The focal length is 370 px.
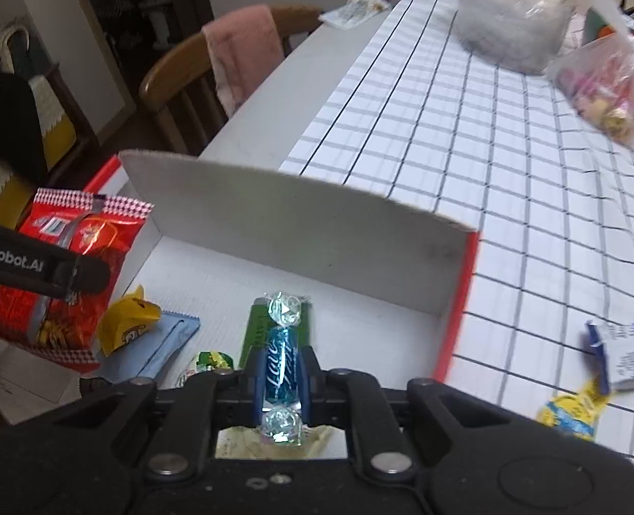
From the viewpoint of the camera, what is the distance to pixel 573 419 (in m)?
0.212

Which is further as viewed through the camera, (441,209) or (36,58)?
(36,58)

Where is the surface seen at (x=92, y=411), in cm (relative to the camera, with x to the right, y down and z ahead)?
(-4.9, 3.4, 6.8)

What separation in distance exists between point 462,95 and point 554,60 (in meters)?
0.198

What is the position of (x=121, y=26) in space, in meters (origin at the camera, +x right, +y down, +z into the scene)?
(-1.602, -1.990, 2.452)

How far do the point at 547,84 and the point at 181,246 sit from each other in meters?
0.574

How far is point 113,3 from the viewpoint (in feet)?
7.763

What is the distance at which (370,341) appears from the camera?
0.276m

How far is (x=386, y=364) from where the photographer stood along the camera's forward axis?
265mm

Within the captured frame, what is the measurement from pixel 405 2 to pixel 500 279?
63.5cm

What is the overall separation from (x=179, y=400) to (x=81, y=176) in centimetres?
194.1

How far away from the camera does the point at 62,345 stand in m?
0.155

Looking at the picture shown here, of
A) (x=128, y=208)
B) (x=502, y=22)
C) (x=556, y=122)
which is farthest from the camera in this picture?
(x=502, y=22)

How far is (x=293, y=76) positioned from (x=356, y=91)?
109 mm

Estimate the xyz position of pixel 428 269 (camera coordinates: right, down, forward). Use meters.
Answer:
(0.073, 0.007, 0.241)

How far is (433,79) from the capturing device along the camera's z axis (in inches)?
19.15

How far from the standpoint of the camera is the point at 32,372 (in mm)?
225

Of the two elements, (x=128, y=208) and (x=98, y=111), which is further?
(x=98, y=111)

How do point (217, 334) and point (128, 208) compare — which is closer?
point (128, 208)

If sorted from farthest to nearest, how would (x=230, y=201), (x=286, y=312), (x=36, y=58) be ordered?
1. (x=36, y=58)
2. (x=230, y=201)
3. (x=286, y=312)

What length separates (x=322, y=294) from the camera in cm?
30.2

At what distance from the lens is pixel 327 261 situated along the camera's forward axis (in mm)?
283

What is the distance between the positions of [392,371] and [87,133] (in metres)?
1.904
